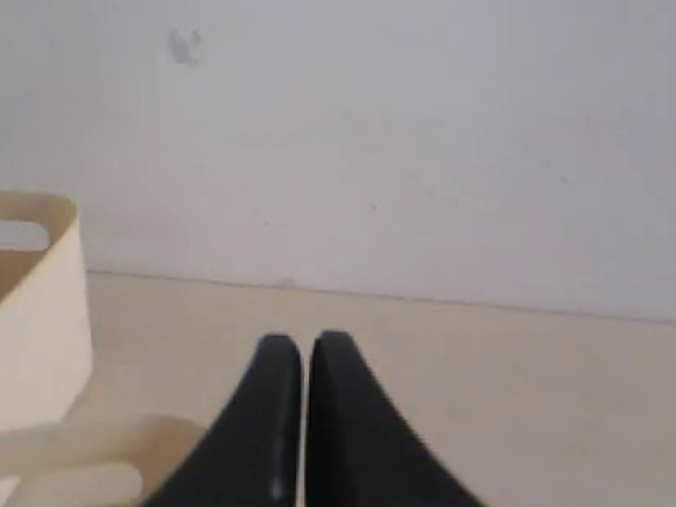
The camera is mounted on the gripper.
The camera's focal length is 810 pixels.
Estimate depth: the spot at column 652, row 432. I need it in inches.
22.2

Tell me how far into the scene the spot at column 69, row 195 sits, measured from the camera. I need it in inches.
28.3

Tell me the distance from the viewpoint to the spot at column 352, row 111. I need it in inches.
24.1

depth from camera for the spot at column 504, row 107
I need it in inches.
23.1

Would you say the spot at column 273, row 137 sits under 43 inches away from the camera?
Yes.

From the camera's point of view, is the spot at column 53, row 438 more than 7.5 inches away?
Yes.

Give the depth of the spot at column 63, row 283 relative to the camera. I need it in inches.
21.1

